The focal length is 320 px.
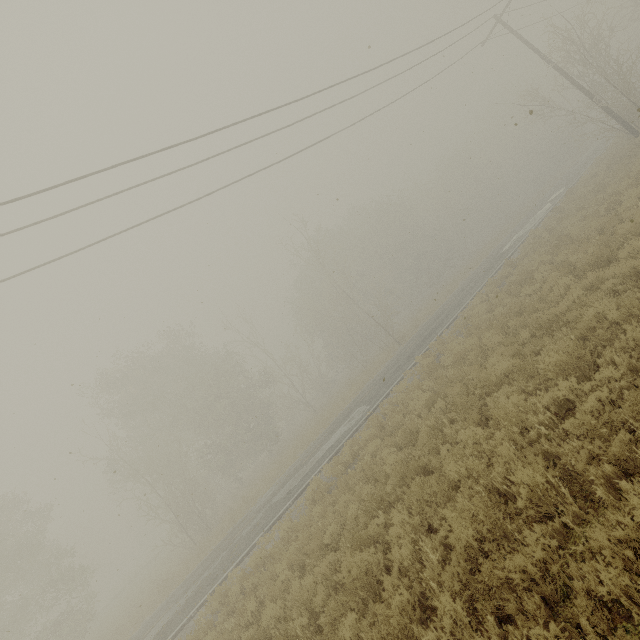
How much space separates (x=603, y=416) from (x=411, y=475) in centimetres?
417

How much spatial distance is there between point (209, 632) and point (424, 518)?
7.43 m

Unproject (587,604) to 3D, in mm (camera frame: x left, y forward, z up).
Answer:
(-2578, 3084, -2742)

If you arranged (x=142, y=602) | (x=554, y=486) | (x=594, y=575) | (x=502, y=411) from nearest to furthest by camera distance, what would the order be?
(x=594, y=575) → (x=554, y=486) → (x=502, y=411) → (x=142, y=602)

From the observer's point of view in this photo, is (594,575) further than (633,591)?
Yes

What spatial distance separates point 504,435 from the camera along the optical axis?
612 centimetres

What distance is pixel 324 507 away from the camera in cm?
1027

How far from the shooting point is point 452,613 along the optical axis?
3820mm

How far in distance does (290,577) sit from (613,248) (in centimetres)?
1237

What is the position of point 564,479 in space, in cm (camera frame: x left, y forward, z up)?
(-368, 482, -240)

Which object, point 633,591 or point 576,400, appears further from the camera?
point 576,400

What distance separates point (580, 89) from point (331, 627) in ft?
96.9

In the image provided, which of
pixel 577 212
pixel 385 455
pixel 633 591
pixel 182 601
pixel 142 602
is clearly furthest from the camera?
pixel 142 602

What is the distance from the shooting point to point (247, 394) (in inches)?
1276

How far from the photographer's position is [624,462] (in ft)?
13.3

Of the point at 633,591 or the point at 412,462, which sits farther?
the point at 412,462

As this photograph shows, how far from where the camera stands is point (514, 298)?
509 inches
